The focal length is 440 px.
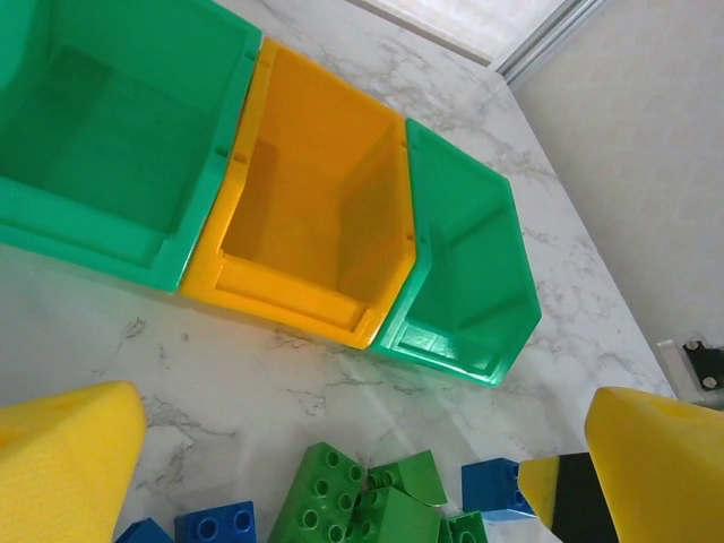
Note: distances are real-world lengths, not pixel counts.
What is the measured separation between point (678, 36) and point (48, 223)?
79.8 centimetres

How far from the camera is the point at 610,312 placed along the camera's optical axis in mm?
585

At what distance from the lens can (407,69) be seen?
580 mm

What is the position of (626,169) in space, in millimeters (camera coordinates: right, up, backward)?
(411, 155, -679)

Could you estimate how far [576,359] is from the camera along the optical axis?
0.482 metres

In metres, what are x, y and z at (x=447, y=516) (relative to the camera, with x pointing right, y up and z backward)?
(0.058, -0.165, -0.294)

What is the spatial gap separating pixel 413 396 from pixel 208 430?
5.94 inches

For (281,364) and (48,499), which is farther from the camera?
(281,364)

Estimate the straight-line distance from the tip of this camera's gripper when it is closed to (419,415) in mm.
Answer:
241

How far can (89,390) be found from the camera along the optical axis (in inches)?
3.38

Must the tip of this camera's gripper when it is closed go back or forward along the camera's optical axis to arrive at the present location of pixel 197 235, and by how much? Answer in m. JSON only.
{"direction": "forward", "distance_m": 0.128}

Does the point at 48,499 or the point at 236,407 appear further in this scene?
the point at 236,407

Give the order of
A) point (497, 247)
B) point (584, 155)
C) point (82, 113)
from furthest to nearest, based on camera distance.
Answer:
point (584, 155) → point (497, 247) → point (82, 113)

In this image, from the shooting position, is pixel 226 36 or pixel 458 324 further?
pixel 458 324

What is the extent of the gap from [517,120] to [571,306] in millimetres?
349

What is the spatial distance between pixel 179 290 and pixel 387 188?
15.3cm

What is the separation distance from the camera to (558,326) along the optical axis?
0.492 metres

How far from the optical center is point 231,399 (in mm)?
250

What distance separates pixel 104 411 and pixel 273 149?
30.3cm

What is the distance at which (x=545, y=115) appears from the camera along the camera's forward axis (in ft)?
2.573

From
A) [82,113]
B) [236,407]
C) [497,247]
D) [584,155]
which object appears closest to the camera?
[236,407]

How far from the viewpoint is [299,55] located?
0.303 meters

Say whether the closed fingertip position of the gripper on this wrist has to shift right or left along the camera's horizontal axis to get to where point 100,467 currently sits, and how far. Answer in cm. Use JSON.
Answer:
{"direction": "left", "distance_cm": 5.0}

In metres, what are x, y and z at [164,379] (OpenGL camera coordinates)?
(-0.104, -0.058, -0.234)

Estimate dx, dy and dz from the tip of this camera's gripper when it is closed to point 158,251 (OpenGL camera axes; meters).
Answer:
(-0.101, 0.039, -0.123)

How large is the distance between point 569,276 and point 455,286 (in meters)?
0.250

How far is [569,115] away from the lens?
0.751m
